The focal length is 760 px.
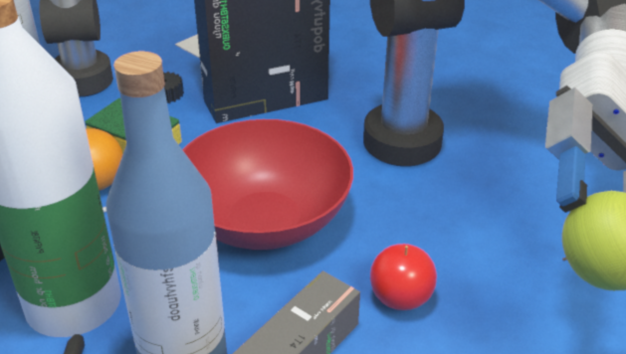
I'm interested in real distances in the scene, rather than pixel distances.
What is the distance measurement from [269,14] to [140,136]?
1.406 feet

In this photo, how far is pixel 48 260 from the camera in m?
0.641

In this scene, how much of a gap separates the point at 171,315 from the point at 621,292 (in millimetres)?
441

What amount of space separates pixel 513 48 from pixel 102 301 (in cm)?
72.0

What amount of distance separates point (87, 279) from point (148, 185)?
0.188 metres

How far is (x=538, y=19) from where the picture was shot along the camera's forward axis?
3.945 ft

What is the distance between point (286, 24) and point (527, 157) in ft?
1.101

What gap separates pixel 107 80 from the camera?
3.353 ft

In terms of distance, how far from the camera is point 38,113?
1.845 feet

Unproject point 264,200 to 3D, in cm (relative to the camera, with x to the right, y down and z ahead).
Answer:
(-5.4, 2.6, 84.5)

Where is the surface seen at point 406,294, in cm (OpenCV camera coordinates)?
(8.5, 10.7, 69.1)

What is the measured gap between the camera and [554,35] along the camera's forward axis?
1.161 metres

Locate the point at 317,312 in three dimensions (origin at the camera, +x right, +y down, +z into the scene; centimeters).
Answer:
(0.4, 11.8, 66.4)

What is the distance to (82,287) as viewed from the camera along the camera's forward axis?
2.209 ft

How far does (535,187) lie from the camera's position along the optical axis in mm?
871

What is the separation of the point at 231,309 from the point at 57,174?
0.716 ft

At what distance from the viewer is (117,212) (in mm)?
541

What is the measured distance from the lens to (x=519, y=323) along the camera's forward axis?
712 millimetres
